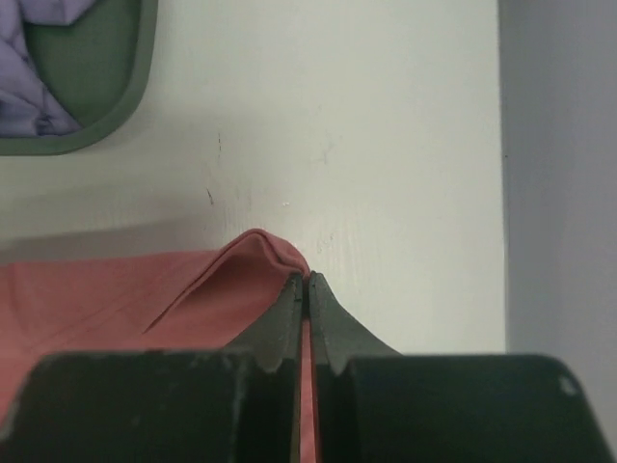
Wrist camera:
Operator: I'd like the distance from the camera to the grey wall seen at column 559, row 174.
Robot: 0.388 m
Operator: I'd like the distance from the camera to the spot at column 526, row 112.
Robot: 0.410 m
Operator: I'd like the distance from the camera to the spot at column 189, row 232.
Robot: 0.283 m
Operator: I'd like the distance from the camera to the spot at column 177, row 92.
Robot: 0.278 m
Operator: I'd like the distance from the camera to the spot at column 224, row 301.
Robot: 0.201 m
